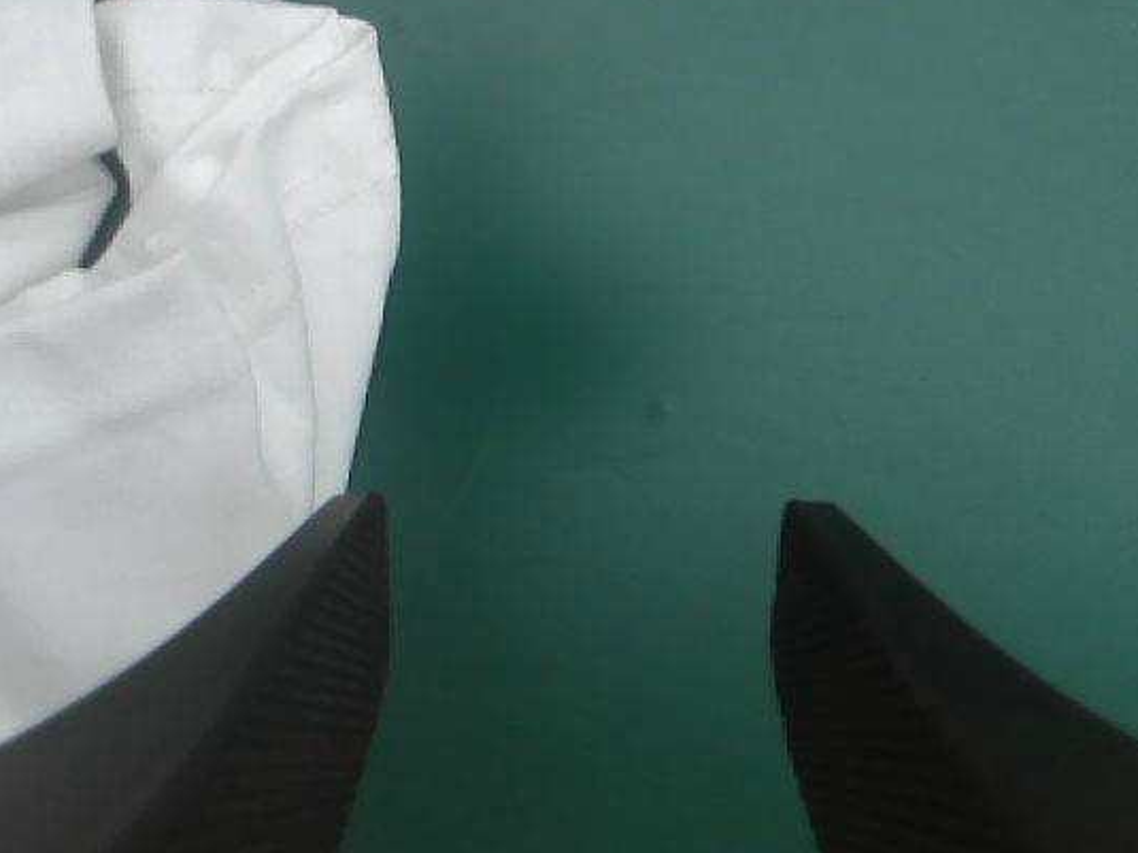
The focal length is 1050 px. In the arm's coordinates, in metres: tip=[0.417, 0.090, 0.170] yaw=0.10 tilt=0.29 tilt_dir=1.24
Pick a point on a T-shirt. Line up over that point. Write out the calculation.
T-shirt: at (84, 324)
Going straight down, the gripper lands at: (525, 422)
Offset right in the image ≈ -0.076 m
Offset up in the image ≈ 0.020 m
Image right, in the arm's axes = (cos(yaw), sin(yaw)) = (cos(0.10), sin(0.10)) = (0.995, 0.100)
Image up, in the arm's axes = (-sin(yaw), cos(yaw)) = (-0.100, 0.995)
Move = offset right · image right + offset up · image up = -0.076 · (0.995, 0.100) + 0.020 · (-0.100, 0.995) = (-0.078, 0.012) m
Target = tip + move = (0.417, 0.090) + (-0.078, 0.012) = (0.339, 0.102) m
Length of the move = √((-0.078)² + 0.012²) = 0.079 m
Already lined up (within 0.02 m)? 0.079 ≥ 0.02, so no
